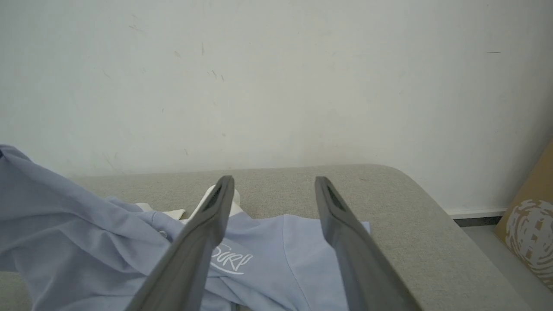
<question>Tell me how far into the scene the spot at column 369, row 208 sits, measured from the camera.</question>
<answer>Looks like 358mm.</answer>
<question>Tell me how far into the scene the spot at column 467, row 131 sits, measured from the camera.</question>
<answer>Looks like 576mm.</answer>
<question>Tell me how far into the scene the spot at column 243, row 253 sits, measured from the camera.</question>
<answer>Looks like 258mm.</answer>
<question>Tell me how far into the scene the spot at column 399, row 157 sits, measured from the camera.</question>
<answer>Looks like 621mm.</answer>
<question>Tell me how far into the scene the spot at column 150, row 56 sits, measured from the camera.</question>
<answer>Looks like 505mm.</answer>
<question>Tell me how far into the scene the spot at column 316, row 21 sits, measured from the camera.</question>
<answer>Looks like 460mm.</answer>
